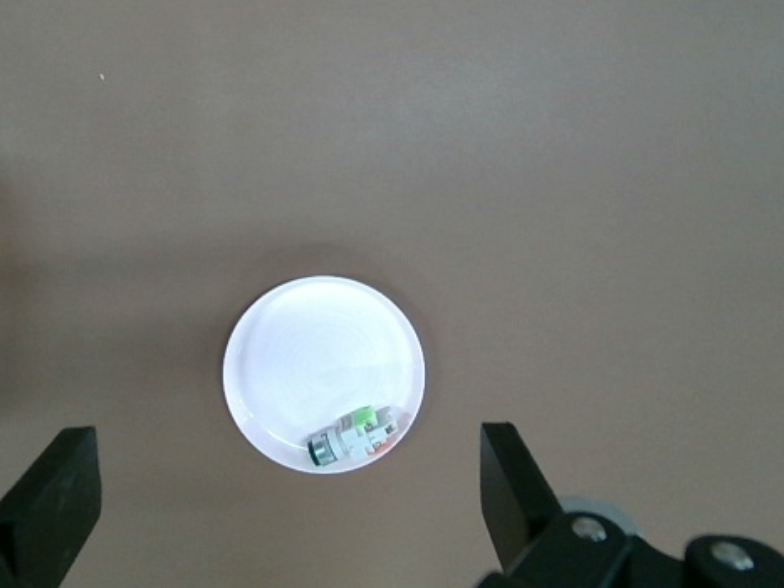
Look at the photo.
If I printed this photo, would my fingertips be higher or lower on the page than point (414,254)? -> lower
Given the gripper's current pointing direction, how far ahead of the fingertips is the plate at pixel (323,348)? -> 42.9 cm
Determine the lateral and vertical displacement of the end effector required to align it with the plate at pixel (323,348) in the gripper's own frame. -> right: 0.6 cm; down: 12.8 cm
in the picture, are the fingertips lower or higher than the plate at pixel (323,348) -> lower
